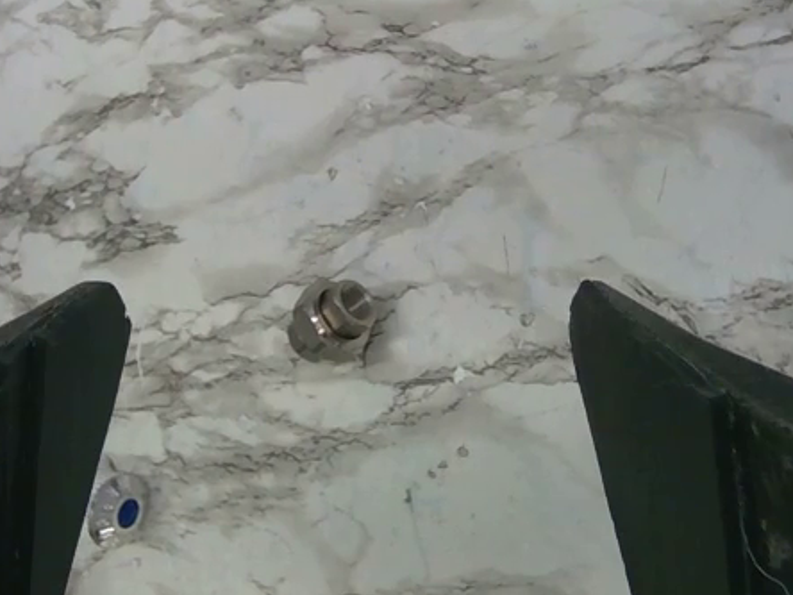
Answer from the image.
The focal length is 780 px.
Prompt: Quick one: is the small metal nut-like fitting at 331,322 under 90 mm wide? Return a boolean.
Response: true

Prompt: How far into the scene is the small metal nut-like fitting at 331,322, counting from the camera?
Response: 383 mm

